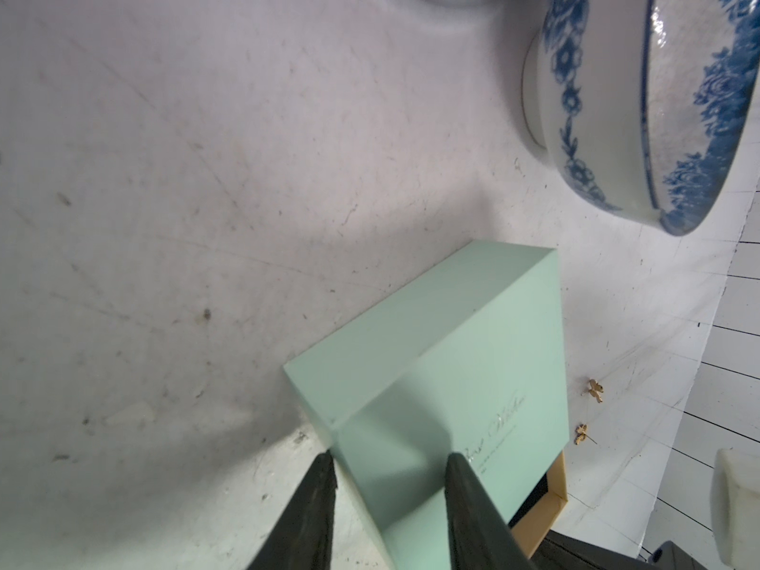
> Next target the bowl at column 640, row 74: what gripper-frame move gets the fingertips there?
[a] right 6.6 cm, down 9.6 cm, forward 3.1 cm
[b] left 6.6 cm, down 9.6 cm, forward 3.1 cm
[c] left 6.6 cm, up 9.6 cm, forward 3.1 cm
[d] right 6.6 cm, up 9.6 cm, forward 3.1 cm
d
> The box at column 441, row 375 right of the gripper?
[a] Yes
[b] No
a
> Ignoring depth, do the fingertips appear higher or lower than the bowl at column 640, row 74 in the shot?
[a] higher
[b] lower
b
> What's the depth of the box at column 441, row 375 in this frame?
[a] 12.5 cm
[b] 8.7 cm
b
